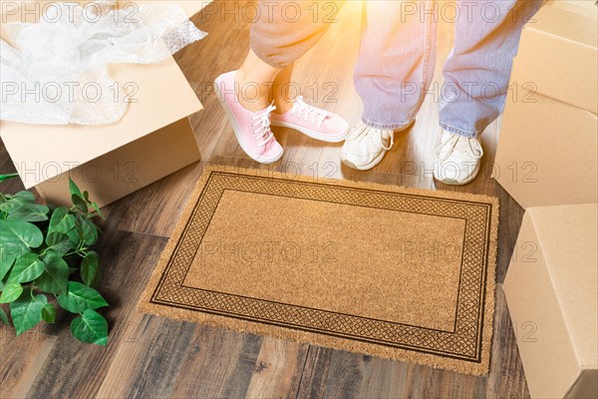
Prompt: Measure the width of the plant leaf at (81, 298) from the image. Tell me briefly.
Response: About 0.2 ft across.

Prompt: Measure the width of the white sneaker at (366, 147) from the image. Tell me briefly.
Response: About 0.3 ft across.

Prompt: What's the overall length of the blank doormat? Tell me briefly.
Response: close to 2.3 ft

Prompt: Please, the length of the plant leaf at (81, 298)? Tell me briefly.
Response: My estimate is 0.3 ft.

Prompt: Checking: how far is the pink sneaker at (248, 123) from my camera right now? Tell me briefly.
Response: It's about 6.7 ft away.

